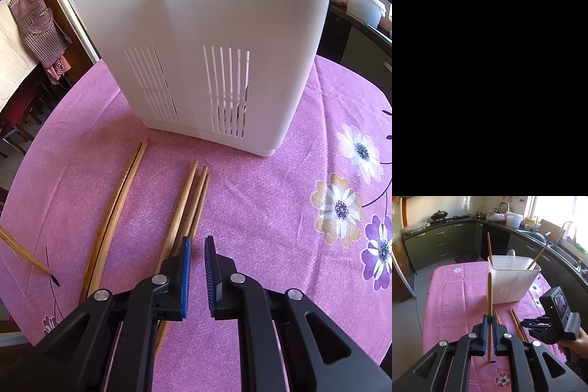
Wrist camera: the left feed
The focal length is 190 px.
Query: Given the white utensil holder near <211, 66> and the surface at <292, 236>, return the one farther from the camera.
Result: The more distant is the surface at <292, 236>.
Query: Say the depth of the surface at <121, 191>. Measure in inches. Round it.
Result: About 6 in from the camera.
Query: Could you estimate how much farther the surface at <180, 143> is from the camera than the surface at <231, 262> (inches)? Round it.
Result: The surface at <180, 143> sits 3 in further back.
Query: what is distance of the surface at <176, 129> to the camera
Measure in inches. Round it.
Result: It's about 6 in away.
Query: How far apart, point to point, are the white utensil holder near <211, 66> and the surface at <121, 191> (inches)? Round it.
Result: 5 in
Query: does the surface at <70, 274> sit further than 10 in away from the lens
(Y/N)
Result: N
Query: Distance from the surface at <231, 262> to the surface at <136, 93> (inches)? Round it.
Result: Roughly 6 in in a straight line.
